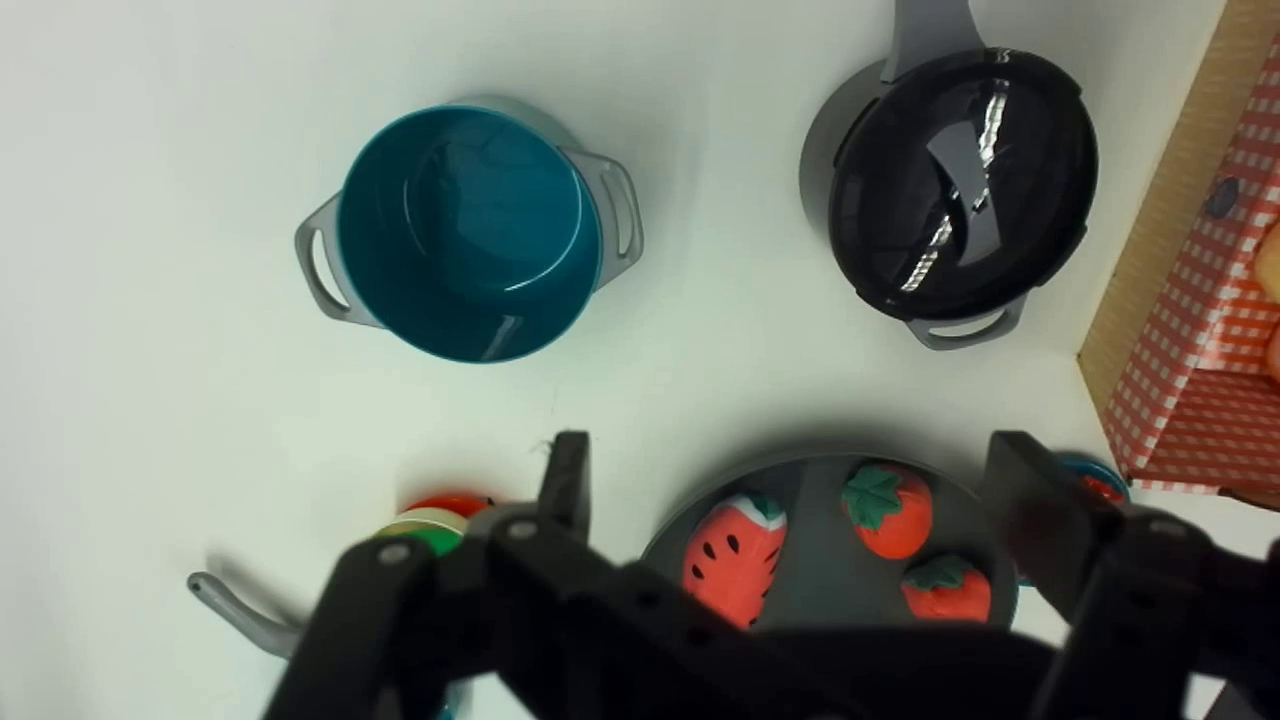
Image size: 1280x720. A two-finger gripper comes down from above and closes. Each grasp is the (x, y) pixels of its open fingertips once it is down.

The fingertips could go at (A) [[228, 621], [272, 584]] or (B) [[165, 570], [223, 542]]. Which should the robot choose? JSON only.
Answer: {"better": "A", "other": "slips"}

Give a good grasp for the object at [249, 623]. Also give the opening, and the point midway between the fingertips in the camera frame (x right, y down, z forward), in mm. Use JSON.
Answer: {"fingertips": [[187, 564], [300, 637]], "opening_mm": 89, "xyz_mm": [-267, 161, 494]}

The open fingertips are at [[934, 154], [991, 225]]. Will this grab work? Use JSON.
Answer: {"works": false, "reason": "too_narrow"}

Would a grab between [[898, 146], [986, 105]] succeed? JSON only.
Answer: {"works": false, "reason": "slips"}

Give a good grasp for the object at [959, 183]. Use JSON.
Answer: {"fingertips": [[922, 213], [1006, 171]]}

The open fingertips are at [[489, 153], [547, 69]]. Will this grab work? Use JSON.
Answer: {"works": true}

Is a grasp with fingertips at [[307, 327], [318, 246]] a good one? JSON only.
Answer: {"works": false, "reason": "finger_hits_object"}

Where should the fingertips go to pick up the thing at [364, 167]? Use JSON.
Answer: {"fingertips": [[539, 259], [603, 336]]}

